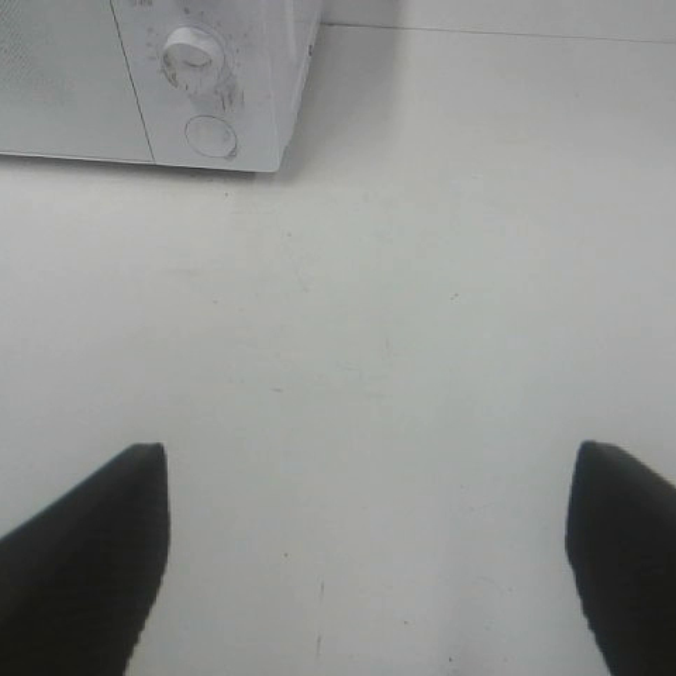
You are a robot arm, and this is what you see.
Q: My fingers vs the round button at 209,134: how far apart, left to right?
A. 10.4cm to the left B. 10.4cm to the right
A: A. 10.4cm to the left
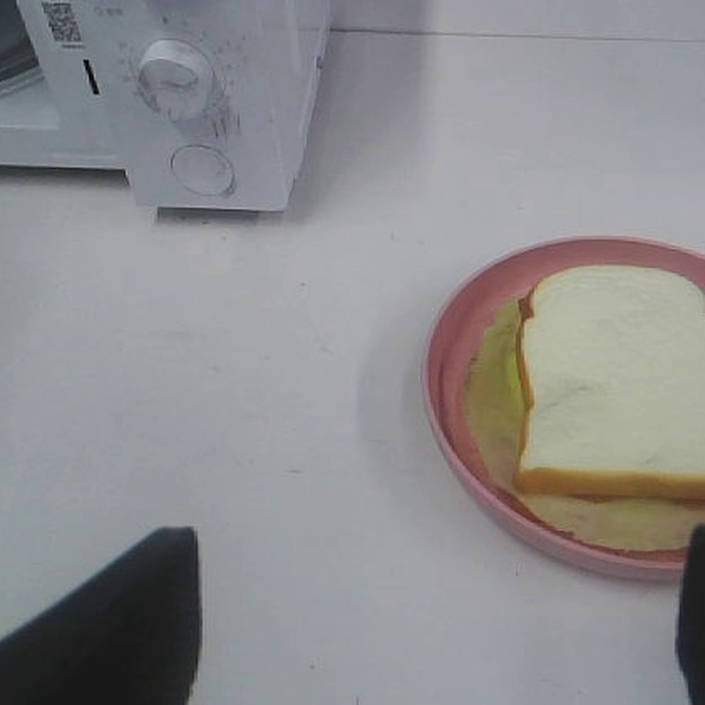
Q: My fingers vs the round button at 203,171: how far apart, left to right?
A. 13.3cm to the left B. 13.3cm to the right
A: A. 13.3cm to the left
